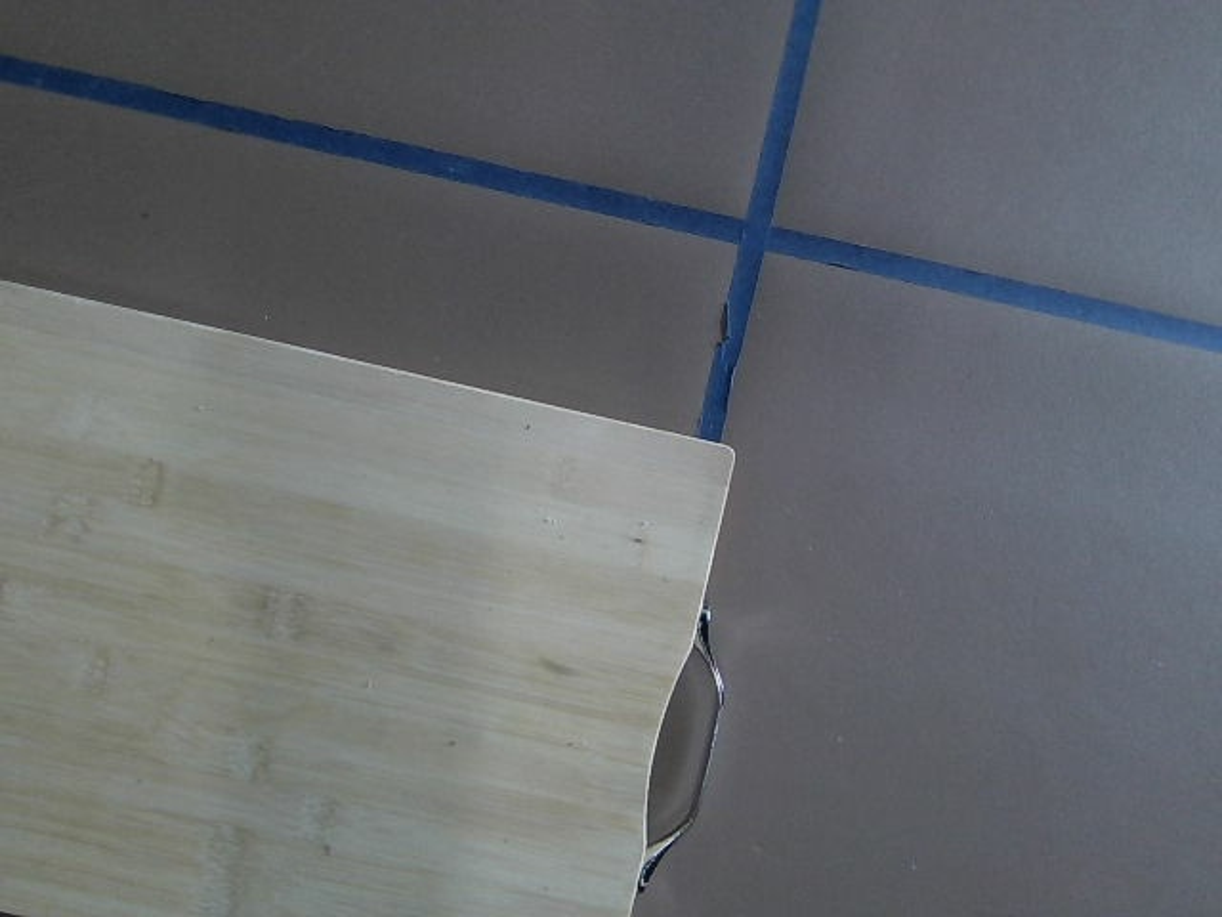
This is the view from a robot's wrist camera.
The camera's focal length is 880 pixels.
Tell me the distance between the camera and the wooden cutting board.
Depth: 347 mm.

